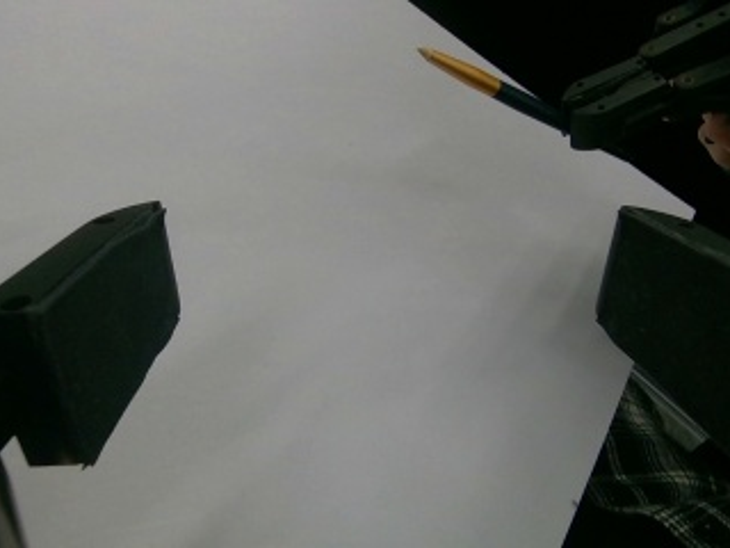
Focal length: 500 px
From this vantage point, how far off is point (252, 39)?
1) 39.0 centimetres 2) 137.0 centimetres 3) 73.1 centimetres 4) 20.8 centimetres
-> 1)
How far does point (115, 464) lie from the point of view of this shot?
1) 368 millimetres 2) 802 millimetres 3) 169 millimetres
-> 3)
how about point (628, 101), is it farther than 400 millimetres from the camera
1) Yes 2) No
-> 2)
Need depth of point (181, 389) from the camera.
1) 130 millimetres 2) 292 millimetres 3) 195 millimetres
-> 3)
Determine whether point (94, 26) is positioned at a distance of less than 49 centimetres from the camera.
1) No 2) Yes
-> 2)
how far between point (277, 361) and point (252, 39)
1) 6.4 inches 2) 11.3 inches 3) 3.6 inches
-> 2)
